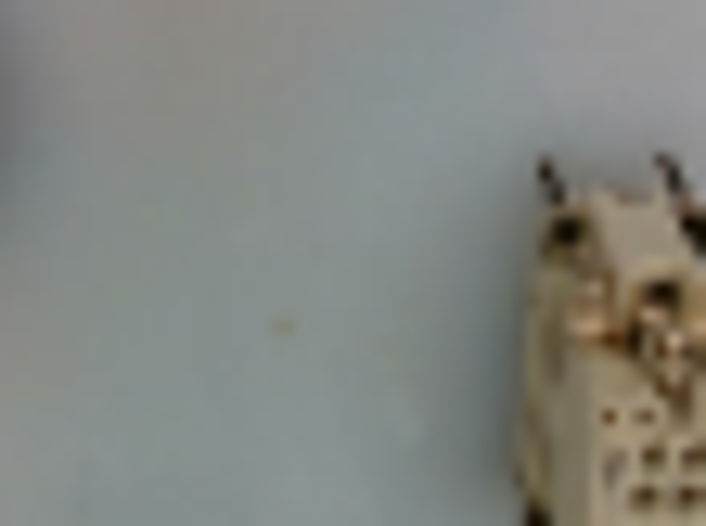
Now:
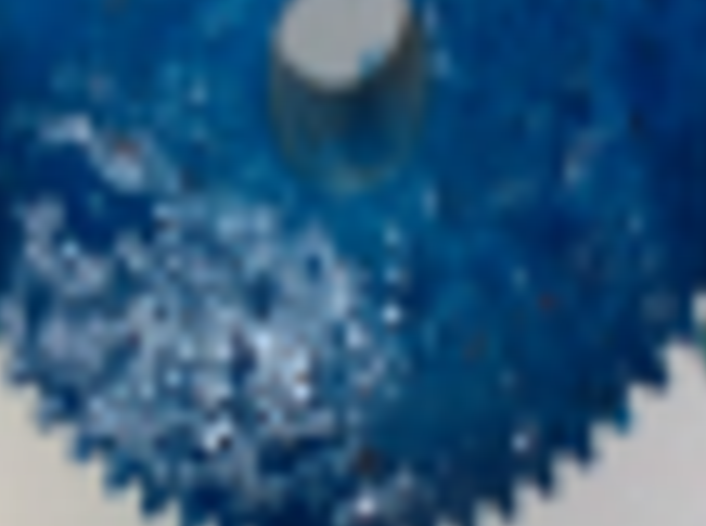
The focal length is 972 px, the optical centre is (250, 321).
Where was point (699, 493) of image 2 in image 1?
out of view
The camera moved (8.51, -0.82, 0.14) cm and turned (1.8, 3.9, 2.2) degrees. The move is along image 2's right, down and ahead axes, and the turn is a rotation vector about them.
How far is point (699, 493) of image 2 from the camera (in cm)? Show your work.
Same point in image 1: out of view, so can't triangulate
Depth ~ 28.5 cm
